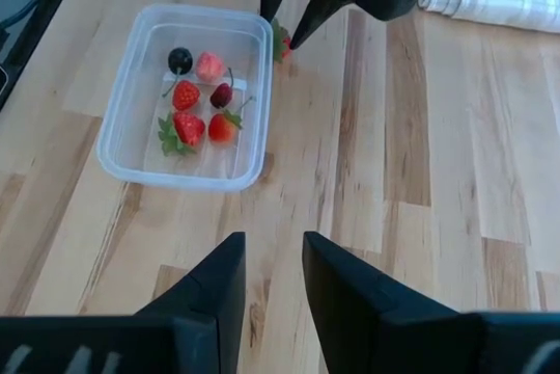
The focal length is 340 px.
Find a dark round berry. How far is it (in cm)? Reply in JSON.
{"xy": [179, 61], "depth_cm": 32.0}
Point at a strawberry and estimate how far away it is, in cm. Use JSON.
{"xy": [210, 69], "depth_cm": 31.7}
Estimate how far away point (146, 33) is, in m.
0.323
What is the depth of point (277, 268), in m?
0.272
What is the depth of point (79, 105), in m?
0.311
